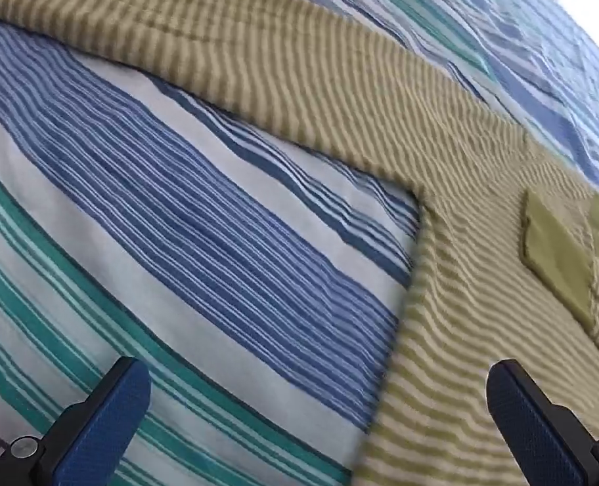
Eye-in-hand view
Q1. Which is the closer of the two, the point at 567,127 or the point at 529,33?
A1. the point at 567,127

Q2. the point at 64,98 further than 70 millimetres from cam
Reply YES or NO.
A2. YES

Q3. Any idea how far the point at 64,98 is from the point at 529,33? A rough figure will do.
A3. 699 millimetres

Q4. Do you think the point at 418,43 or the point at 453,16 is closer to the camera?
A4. the point at 418,43

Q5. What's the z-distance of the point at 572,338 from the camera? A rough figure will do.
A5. 214 millimetres

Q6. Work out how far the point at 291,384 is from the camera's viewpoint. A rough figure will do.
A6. 129 millimetres

